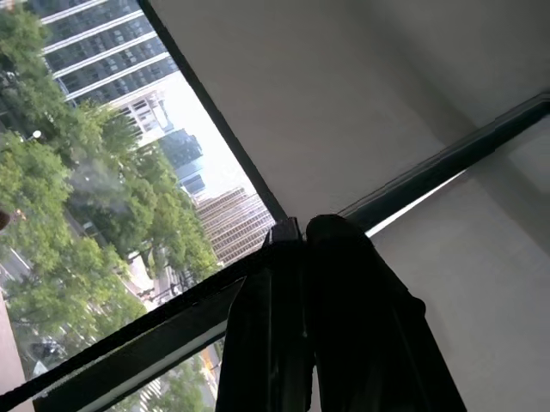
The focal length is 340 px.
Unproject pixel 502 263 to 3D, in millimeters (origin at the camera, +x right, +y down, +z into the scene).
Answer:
(444, 110, 645)

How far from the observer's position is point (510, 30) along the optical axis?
0.816 m

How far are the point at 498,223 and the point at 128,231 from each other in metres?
0.853

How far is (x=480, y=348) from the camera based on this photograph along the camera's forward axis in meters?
0.595

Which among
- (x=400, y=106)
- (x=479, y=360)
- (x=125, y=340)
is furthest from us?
(x=400, y=106)

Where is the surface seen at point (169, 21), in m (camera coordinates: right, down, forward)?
(-0.226, -0.416, 0.760)

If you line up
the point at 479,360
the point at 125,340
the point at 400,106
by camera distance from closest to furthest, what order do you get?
1. the point at 125,340
2. the point at 479,360
3. the point at 400,106

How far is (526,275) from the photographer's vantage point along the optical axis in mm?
635

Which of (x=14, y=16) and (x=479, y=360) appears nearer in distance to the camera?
(x=479, y=360)

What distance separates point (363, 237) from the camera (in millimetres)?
80

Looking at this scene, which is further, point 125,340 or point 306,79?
point 306,79

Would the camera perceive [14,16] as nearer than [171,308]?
No

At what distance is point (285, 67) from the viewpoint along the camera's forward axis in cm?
76.5

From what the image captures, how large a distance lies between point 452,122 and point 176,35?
658 mm

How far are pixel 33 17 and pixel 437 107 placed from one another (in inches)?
42.00

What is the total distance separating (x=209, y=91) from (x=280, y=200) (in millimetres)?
282

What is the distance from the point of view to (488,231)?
673 mm

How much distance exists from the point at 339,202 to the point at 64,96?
80.2 cm

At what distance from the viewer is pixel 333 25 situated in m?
0.806

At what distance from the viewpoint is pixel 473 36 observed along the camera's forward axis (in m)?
0.817

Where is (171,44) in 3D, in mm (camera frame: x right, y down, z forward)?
(-217, -357, 742)

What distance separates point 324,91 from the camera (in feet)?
2.514

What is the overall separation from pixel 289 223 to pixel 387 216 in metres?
0.605
